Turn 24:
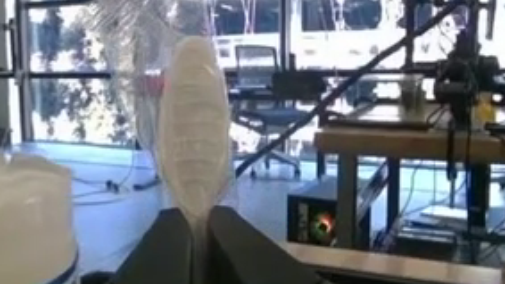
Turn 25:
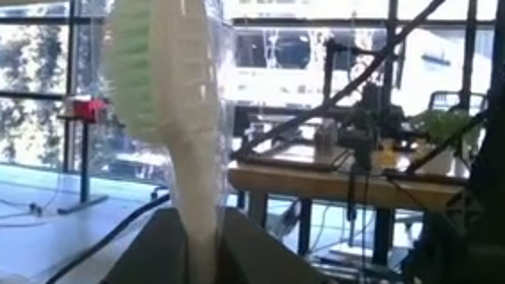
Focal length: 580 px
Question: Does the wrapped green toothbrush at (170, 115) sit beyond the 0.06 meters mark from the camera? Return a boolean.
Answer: true

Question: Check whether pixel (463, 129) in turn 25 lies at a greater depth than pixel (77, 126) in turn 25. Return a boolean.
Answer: false

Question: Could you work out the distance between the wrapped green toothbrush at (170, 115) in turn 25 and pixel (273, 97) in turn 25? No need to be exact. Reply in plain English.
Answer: As the crow flies, the wrapped green toothbrush at (170, 115) in turn 25 to pixel (273, 97) in turn 25 is 4.3 meters.

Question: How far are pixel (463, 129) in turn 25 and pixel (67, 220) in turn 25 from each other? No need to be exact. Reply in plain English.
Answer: From pixel (463, 129) in turn 25 to pixel (67, 220) in turn 25 it is 2.8 meters.

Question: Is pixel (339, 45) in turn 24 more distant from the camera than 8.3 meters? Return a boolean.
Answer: false

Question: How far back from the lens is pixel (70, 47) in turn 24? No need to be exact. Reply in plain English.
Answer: The camera sees pixel (70, 47) in turn 24 at a depth of 5.0 meters.

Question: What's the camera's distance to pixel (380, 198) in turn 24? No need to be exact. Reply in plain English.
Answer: Along the camera's viewing axis, pixel (380, 198) in turn 24 is 2.7 meters out.

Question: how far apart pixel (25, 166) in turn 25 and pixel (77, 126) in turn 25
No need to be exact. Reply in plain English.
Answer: The direct distance between pixel (25, 166) in turn 25 and pixel (77, 126) in turn 25 works out to 0.6 meters.

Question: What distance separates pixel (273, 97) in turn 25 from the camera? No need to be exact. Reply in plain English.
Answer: Pixel (273, 97) in turn 25 has a depth from the camera of 4.4 meters.

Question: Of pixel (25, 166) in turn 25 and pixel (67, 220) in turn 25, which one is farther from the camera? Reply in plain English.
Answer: Between pixel (67, 220) in turn 25 and pixel (25, 166) in turn 25, the greater distance from the camera belongs to pixel (25, 166) in turn 25.

